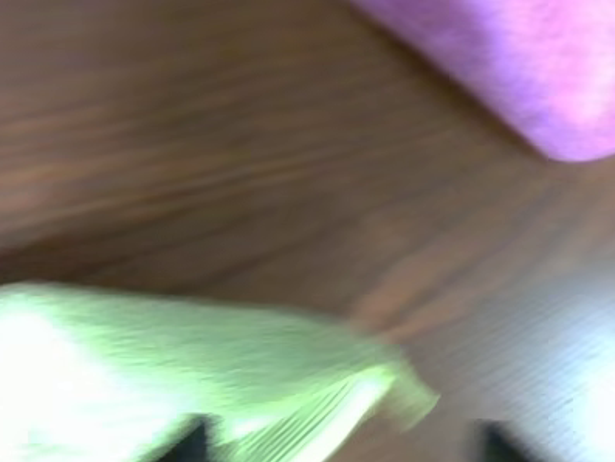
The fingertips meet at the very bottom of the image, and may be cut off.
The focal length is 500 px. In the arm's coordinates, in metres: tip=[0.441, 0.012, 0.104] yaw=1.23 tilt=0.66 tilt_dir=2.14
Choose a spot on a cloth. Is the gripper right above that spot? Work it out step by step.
Cloth: pixel (589, 67)
Spot straight below the gripper: (225, 383)
Gap right in the image ≈ 0.169 m
Gap up in the image ≈ 0.150 m
Image right, in the arm's axes = (cos(yaw), sin(yaw)) = (cos(1.23), sin(1.23)) = (0.334, 0.942)
Image up, in the arm's axes = (-sin(yaw), cos(yaw)) = (-0.942, 0.334)
Move = gap right × image right + gap up × image up = 0.169 × (0.334, 0.942) + 0.150 × (-0.942, 0.334) = (-0.085, 0.209) m
Target = tip + move = (0.441, 0.012) + (-0.085, 0.209) = (0.356, 0.221) m
Distance to move = √((-0.085)² + 0.209²) = 0.226 m
Lined up (within 0.02 m)? 0.226 ≥ 0.02, so no
